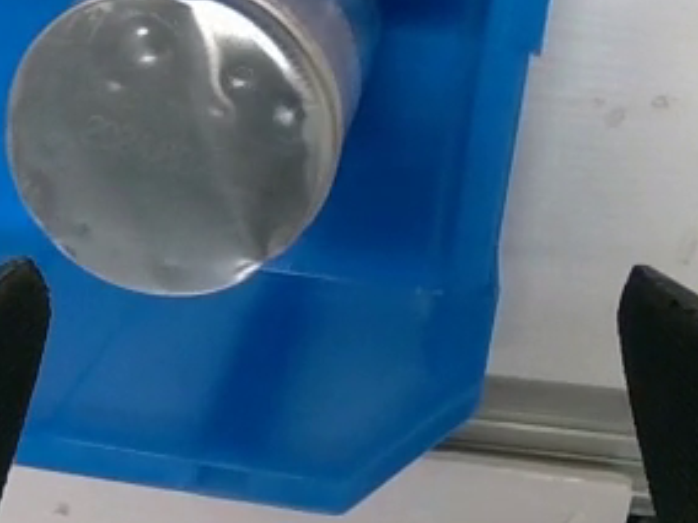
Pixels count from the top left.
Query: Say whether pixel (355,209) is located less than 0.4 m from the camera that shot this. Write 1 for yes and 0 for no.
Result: 1
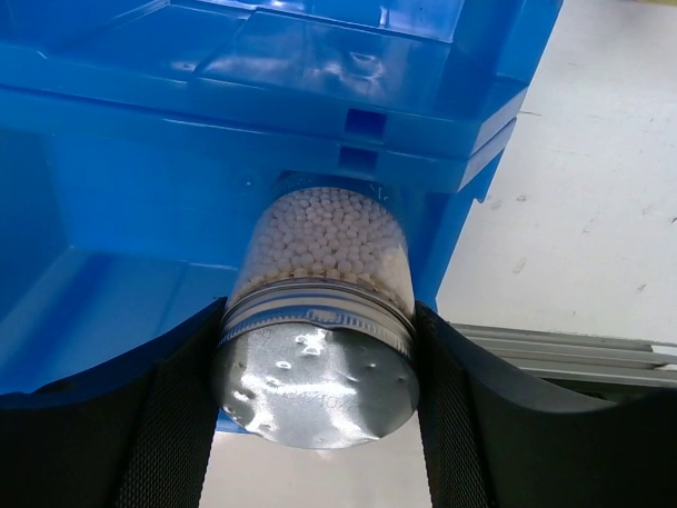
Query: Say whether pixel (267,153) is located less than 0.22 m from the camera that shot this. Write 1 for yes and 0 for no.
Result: 1
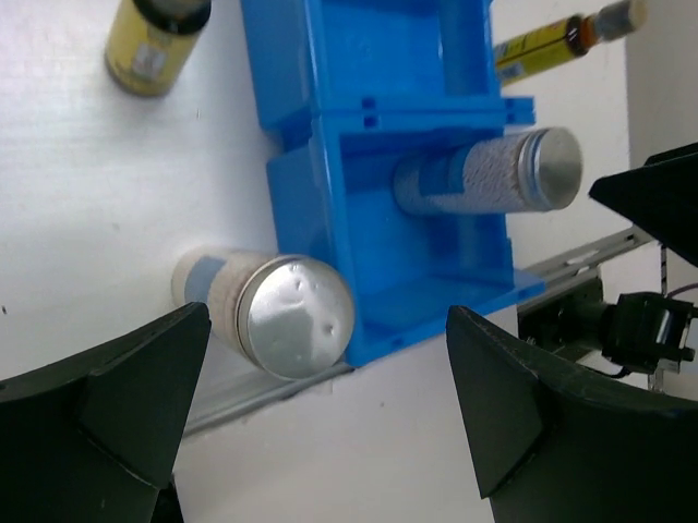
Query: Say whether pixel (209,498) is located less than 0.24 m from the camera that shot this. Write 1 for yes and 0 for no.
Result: 0
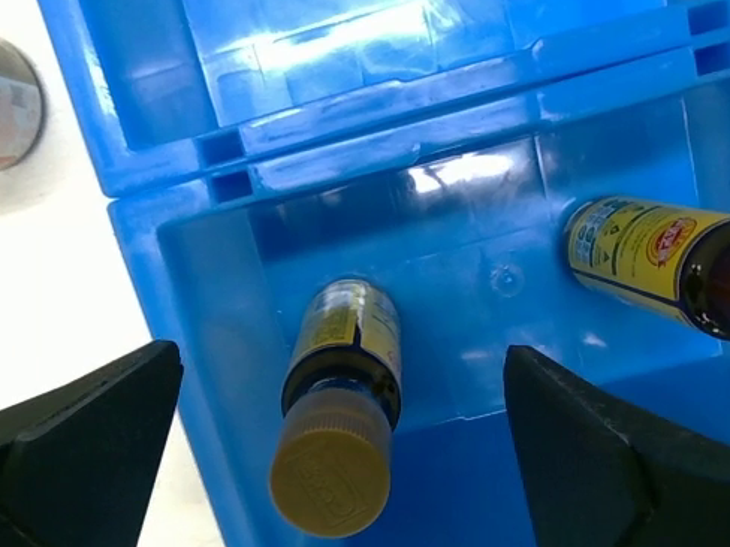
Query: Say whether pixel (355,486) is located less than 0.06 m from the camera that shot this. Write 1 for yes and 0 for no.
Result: 0
